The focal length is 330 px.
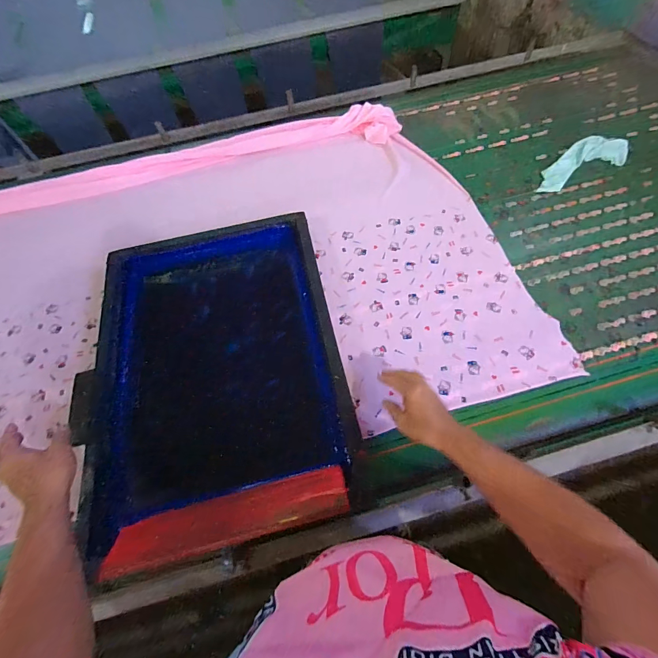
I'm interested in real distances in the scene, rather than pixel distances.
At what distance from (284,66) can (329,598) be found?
1998 millimetres

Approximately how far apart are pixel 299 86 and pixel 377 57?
390 millimetres

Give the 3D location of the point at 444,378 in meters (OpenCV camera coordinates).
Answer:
(0.247, 0.105, 0.714)

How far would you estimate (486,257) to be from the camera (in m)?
0.85

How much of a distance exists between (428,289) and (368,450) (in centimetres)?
40.8

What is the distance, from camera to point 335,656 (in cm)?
29.7

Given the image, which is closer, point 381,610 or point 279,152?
point 381,610

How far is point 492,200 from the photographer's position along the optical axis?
934mm

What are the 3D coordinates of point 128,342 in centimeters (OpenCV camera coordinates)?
(-45.7, 3.1, 75.9)

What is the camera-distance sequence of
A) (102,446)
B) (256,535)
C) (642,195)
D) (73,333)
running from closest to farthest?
(256,535) → (102,446) → (73,333) → (642,195)

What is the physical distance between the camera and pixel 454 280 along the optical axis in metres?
0.82

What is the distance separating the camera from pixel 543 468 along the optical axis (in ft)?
2.04

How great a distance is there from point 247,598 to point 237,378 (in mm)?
386

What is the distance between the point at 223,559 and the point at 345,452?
0.27m

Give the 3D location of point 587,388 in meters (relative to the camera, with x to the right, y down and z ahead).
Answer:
(0.539, 0.123, 0.694)

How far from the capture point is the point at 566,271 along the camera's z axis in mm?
815

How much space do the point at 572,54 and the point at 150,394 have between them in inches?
73.16

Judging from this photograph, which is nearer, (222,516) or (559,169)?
(222,516)

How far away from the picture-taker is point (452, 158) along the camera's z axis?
1.01m

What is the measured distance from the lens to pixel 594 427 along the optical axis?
25.92 inches

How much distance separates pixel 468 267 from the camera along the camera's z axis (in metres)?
0.84

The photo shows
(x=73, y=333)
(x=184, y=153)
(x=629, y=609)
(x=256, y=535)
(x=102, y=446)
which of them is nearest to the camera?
(x=629, y=609)

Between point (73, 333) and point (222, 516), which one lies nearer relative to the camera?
point (222, 516)
